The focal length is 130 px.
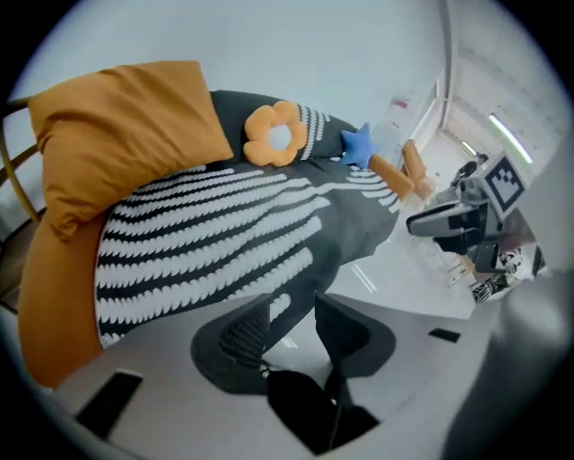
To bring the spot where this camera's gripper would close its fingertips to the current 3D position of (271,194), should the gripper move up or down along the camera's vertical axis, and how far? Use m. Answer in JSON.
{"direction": "up", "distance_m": 0.161}

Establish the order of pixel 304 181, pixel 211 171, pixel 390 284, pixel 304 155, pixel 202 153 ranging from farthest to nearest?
pixel 390 284
pixel 304 155
pixel 304 181
pixel 211 171
pixel 202 153

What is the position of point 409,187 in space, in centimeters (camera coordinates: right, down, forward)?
(85.3, -28.8, 75.6)

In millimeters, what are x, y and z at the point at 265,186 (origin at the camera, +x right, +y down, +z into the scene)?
(-80, -141, 446)

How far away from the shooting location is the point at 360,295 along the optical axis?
0.812m

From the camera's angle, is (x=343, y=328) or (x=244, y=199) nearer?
(x=343, y=328)

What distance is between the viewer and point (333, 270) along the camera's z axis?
1.163 ft

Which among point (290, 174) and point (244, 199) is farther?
point (290, 174)

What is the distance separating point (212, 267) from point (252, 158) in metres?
0.429

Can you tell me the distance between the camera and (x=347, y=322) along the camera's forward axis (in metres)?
0.069

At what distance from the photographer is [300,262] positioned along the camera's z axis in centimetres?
32.2

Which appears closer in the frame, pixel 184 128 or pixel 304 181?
pixel 184 128

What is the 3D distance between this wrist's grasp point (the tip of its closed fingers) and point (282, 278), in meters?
0.185

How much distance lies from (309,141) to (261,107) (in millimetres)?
360

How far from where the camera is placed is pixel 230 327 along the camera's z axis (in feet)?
0.199

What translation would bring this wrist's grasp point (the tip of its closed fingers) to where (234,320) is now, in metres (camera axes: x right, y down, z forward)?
(-0.039, -0.001, -0.045)

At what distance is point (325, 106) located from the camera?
0.634m

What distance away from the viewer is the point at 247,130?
410 mm

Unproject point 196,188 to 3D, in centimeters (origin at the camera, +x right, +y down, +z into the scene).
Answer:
(-28.9, -12.4, 36.5)

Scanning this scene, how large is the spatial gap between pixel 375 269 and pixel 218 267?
3.691 ft

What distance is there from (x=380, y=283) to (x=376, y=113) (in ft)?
4.871

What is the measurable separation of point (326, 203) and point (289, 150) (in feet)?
0.987

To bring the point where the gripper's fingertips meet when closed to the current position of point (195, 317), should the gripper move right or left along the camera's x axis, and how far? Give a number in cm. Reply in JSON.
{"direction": "left", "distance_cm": 6.3}

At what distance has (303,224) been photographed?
39.1 centimetres

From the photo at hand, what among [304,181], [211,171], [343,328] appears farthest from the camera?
[304,181]

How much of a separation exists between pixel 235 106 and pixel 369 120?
1.206 m

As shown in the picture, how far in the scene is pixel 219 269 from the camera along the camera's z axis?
0.244m
